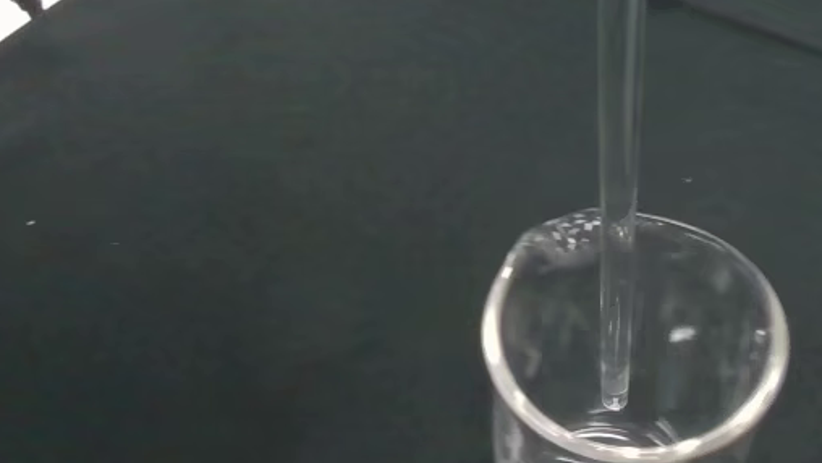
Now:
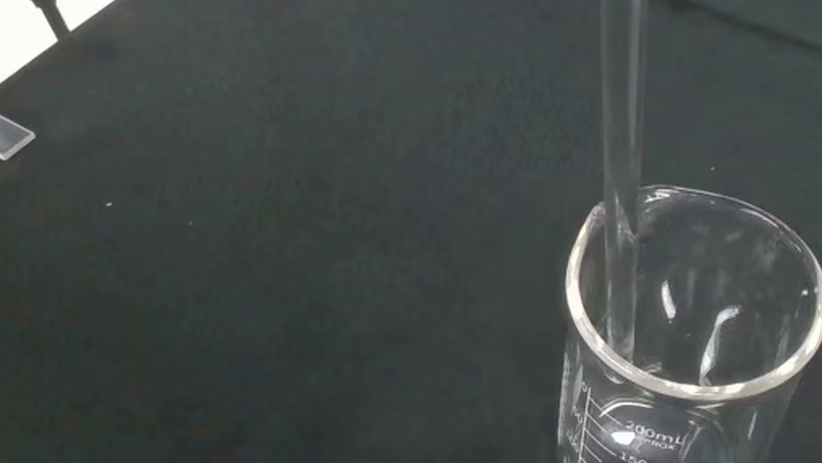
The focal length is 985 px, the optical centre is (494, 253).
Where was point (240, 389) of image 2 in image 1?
[156, 429]
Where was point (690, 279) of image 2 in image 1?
[636, 305]
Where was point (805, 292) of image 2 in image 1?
[759, 329]
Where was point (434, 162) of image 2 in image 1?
[384, 175]
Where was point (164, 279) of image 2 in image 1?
[84, 305]
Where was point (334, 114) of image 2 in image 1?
[280, 123]
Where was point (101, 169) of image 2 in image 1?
[26, 185]
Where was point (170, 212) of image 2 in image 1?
[96, 232]
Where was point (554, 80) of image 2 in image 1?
[519, 84]
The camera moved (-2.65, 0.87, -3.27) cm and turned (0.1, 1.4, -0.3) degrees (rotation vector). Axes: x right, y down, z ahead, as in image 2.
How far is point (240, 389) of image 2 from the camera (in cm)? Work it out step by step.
Same point in image 1: (156, 429)
Lens distortion: small
Without the rotation = (156, 429) rotated by (-0.1, -1.4, 0.3) degrees = (128, 430)
Shift in x = 128 - 240 = -112 px
Pixels from centre = 128 - 494 = -366 px
Depth = (focal length * move right - pixels from centre * move ahead) / shift = (985 * (-2.65) - (-366) * (-3.27)) / (-112) = (-2610.25 - 1196.82) / (-112) = -3807.07 / (-112) = 34.0 cm
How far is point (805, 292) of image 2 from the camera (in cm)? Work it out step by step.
Same point in image 1: (759, 329)
Lens distortion: small
Without the rotation = (759, 329) rotated by (-0.1, -1.4, 0.3) degrees = (733, 332)
Shift in x = 733 - 805 = -72 px
Pixels from centre = 733 - 494 = 239 px
Depth = (focal length * move right - pixels from centre * move ahead) / shift = (985 * (-2.65) - 239 * (-3.27)) / (-72) = (-2610.25 - (-781.53)) / (-72) = -1828.72 / (-72) = 25.4 cm
